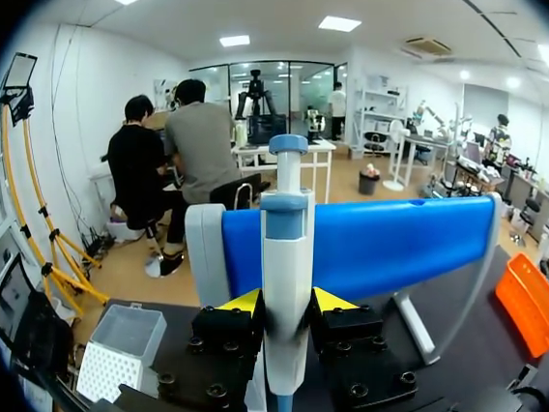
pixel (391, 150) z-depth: 297 cm
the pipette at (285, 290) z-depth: 9 cm
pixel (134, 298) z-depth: 115 cm
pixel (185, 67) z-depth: 394 cm
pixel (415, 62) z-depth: 309 cm
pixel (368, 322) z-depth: 7 cm
